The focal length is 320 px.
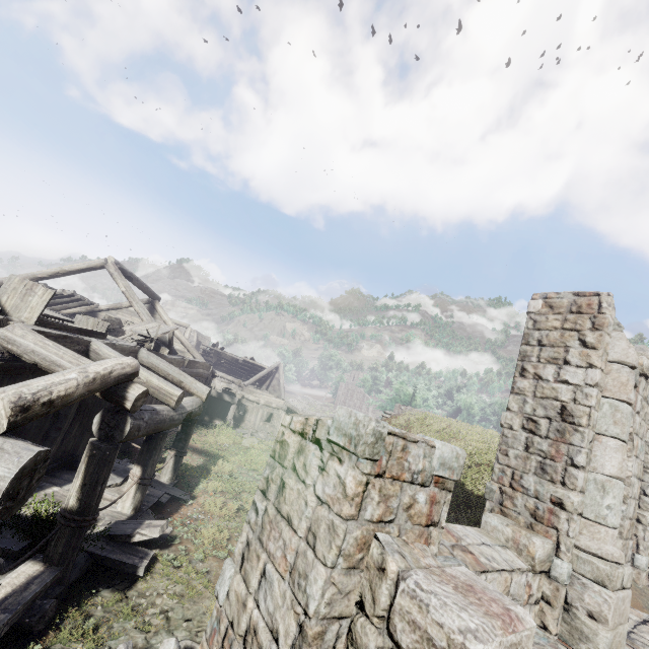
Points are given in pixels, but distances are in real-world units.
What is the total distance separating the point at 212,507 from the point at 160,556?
1925mm

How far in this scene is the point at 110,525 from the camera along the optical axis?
5992 millimetres

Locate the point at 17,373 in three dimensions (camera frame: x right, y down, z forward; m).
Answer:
(-5.23, 0.84, 5.53)

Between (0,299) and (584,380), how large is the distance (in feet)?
34.6

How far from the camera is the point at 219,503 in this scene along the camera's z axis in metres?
8.07

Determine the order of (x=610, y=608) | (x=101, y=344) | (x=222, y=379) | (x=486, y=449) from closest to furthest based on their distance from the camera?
(x=610, y=608) < (x=101, y=344) < (x=486, y=449) < (x=222, y=379)

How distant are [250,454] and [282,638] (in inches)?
443

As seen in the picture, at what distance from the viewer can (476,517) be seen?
9609 millimetres

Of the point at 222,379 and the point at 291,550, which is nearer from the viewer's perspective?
the point at 291,550

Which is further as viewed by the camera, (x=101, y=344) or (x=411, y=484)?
(x=101, y=344)

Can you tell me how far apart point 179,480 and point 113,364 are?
640 centimetres

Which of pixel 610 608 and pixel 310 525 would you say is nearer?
pixel 310 525

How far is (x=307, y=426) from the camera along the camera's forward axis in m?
3.09

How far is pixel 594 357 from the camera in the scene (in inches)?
215

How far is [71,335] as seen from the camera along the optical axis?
22.1 feet

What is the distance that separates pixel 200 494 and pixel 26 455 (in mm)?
6850

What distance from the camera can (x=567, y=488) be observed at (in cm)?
510

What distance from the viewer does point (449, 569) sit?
2453mm

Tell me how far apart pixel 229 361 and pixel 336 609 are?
104 feet

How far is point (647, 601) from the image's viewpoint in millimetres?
7301

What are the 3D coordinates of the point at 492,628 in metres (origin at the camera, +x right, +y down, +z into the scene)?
(0.98, 1.77, 1.89)

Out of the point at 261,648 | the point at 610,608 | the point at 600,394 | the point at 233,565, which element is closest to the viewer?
the point at 261,648

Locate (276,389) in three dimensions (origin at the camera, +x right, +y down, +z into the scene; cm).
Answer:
(-456, 619, 3073)
